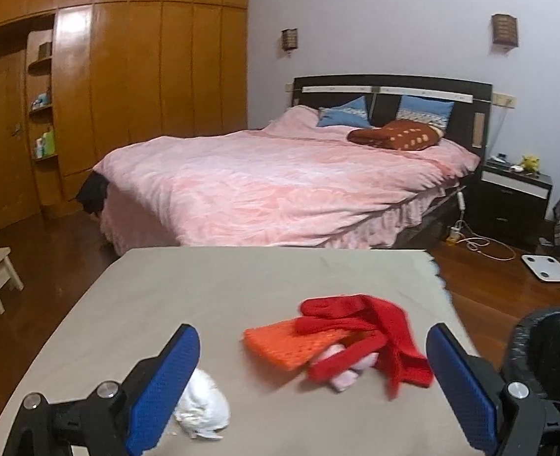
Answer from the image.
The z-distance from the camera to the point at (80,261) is 168.0 centimeters.
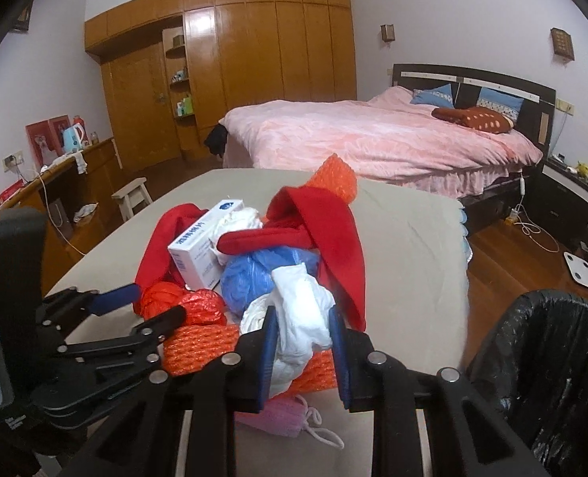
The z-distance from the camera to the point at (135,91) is 249.7 centimeters.
